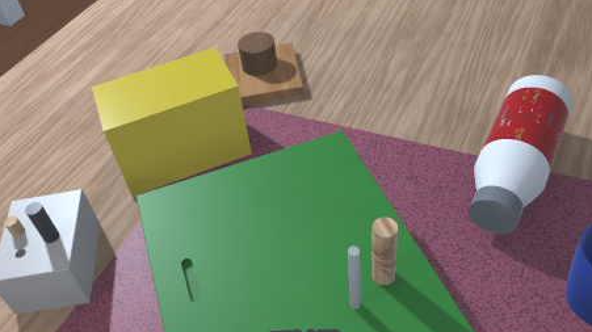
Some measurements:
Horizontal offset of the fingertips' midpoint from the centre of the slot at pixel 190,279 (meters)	0.14
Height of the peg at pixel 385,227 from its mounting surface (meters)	0.04
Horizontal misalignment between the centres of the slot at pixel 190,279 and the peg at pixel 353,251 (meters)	0.09
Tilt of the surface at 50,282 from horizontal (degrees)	90
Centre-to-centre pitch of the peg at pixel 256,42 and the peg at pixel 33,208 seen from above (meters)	0.25
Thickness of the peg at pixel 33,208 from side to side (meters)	0.01
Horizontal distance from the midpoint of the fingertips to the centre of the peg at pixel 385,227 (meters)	0.12
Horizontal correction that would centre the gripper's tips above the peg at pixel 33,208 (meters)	0.25
